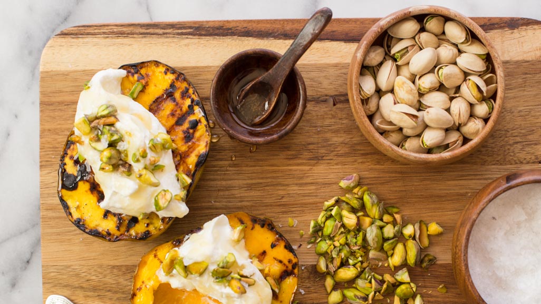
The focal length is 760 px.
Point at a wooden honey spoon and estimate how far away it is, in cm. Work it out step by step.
Position in the image: (274, 77)
Opposite edges: (241, 120), (328, 7)
Size in the image = sqrt((328 - 241)^2 + (120 - 7)^2) = 143 px
True size: about 8.9 cm
Distance from the camera = focal length * true size / size in the image = 760 * 8.9 / 143 = 47.3 cm
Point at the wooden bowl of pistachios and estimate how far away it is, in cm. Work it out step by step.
Position in the image: (426, 85)
Opposite edges: (404, 9), (447, 162)
Size in the image = sqrt((447 - 404)^2 + (162 - 9)^2) = 159 px
True size: about 9.9 cm
Distance from the camera = focal length * true size / size in the image = 760 * 9.9 / 159 = 47.3 cm
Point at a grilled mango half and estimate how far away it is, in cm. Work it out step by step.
Position in the image: (185, 154)
Opposite edges: (84, 231), (189, 82)
Size in the image = sqrt((189 - 84)^2 + (231 - 82)^2) = 182 px
True size: about 11.1 cm
Distance from the camera = focal length * true size / size in the image = 760 * 11.1 / 182 = 46.4 cm
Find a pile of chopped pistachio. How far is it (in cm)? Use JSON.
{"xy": [367, 249], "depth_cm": 50.4}
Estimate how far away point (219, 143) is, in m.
0.499
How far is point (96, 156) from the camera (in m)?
0.445
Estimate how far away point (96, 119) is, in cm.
44.2
